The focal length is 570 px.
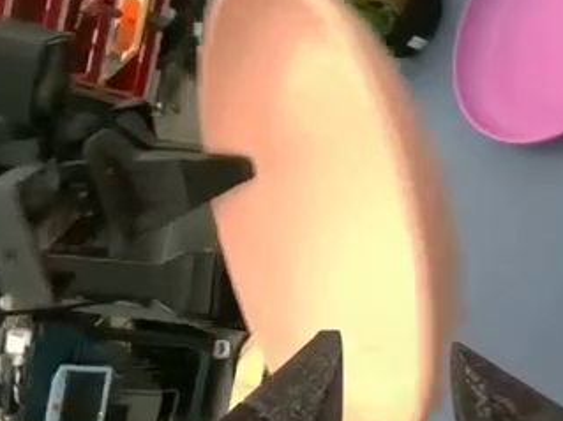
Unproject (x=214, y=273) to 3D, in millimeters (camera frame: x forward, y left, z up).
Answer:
(585, 67, -65)

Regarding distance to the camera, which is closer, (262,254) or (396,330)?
(396,330)

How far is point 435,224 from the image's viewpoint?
149 mm

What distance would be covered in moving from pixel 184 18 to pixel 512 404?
9.918 ft

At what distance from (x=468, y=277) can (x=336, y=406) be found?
0.399 m

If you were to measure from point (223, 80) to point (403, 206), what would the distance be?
162 mm

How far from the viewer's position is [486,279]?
1.453 feet

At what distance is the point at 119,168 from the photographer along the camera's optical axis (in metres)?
0.293

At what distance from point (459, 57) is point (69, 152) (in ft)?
1.102

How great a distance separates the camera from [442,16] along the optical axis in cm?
55.9

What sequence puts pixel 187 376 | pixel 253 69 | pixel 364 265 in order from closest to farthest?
pixel 364 265 < pixel 253 69 < pixel 187 376

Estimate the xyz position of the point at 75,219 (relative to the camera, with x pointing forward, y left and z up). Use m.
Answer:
(0.279, 0.096, -0.005)

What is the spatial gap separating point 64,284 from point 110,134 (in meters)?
0.080

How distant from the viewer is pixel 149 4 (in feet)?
9.079

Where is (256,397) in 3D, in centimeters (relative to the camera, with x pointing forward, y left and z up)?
(7.6, 0.3, -2.5)

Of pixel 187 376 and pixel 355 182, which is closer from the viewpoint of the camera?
pixel 355 182

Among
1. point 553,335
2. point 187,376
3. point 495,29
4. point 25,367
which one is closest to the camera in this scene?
point 553,335

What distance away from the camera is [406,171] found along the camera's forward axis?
0.148 meters

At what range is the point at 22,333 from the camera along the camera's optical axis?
2.432 meters

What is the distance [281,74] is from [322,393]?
0.646 ft

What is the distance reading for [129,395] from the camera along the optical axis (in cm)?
269.7

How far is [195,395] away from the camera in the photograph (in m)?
2.823

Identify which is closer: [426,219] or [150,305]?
[426,219]
